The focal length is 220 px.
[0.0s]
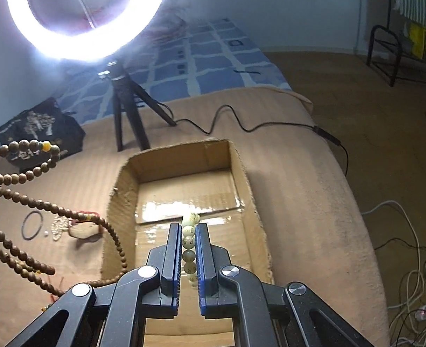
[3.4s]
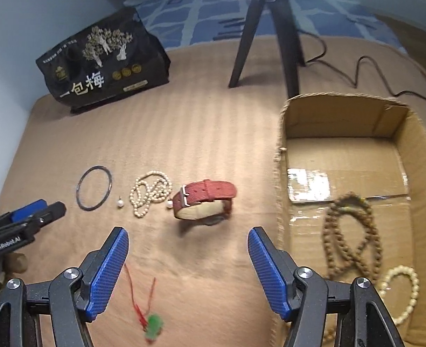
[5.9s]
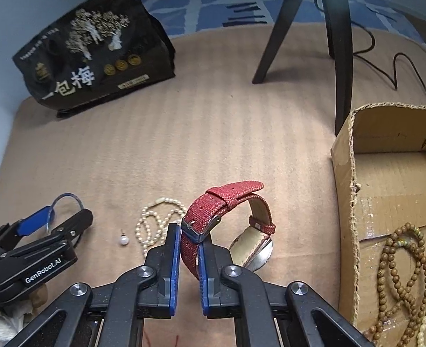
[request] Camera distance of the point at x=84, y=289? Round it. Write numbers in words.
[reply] six centimetres
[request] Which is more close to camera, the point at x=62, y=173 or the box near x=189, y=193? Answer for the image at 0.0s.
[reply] the box near x=189, y=193
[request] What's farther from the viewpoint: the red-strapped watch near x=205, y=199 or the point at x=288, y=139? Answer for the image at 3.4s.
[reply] the point at x=288, y=139
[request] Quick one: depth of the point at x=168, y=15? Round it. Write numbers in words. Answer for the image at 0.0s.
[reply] seventy-eight centimetres
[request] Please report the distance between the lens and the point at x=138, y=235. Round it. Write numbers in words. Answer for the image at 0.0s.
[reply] twenty-nine centimetres
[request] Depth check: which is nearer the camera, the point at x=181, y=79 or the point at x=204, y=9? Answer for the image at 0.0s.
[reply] the point at x=181, y=79
